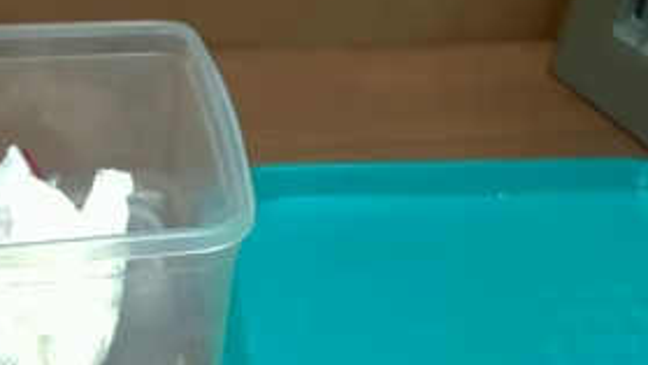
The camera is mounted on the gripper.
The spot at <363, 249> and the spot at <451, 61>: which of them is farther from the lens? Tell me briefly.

The spot at <451, 61> is further away.

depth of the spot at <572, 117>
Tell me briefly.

It's 22.0 inches away.

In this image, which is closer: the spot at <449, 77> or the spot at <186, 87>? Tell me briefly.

It looks like the spot at <186, 87> is nearer.

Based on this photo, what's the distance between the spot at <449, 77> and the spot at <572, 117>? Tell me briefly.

Approximately 3.7 inches.

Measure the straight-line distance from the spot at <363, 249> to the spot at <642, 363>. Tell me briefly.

The distance is about 5.3 inches.

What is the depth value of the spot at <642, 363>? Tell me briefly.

Its depth is about 13.8 inches.

